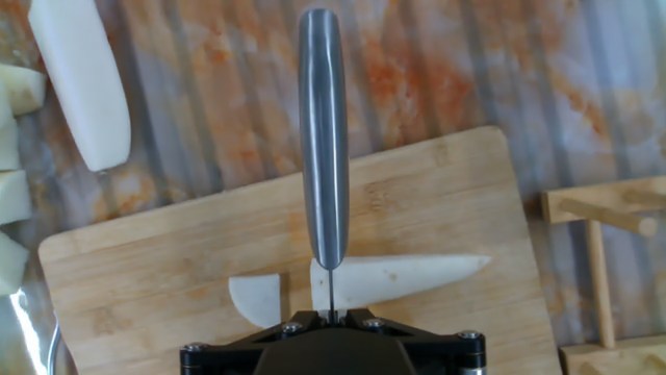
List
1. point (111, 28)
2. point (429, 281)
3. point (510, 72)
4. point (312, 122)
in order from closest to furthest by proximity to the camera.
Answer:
point (312, 122) < point (429, 281) < point (510, 72) < point (111, 28)

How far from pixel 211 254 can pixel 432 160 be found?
0.165m

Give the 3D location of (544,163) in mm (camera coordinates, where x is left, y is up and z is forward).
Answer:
(-146, -2, 336)

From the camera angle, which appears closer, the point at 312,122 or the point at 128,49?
the point at 312,122

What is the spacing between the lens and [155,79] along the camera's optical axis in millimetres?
358

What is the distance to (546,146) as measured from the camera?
336mm

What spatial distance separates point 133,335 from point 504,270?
261 mm

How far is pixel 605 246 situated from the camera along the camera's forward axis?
330mm

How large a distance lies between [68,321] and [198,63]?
0.210m

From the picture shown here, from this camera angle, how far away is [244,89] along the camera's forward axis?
0.353 metres

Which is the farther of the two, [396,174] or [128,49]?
[128,49]

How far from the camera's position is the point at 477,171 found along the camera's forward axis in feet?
1.052

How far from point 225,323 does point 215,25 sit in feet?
0.693

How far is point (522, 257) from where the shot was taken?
0.317 metres

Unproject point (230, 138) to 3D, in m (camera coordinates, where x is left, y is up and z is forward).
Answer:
(0.075, 0.017, 0.353)

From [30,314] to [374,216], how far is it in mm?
274

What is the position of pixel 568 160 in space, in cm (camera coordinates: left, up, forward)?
(-16.2, -0.1, 33.5)

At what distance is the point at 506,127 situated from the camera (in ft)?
1.111

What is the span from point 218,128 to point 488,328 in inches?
9.22

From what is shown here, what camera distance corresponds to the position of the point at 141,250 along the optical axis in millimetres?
340

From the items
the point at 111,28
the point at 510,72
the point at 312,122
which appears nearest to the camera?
the point at 312,122

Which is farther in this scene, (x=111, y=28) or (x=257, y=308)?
(x=111, y=28)

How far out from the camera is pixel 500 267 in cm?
31.8
